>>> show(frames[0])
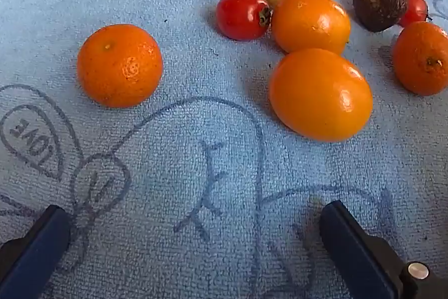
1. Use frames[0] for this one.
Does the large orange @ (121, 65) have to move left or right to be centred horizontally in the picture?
right
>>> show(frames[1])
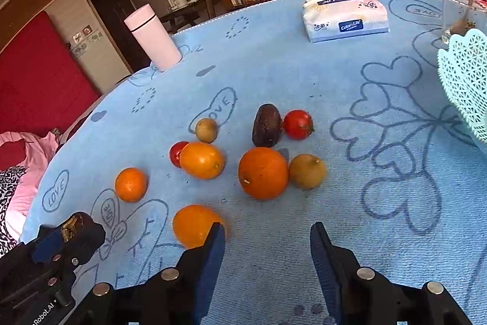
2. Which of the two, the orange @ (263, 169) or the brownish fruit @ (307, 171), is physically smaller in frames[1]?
brownish fruit
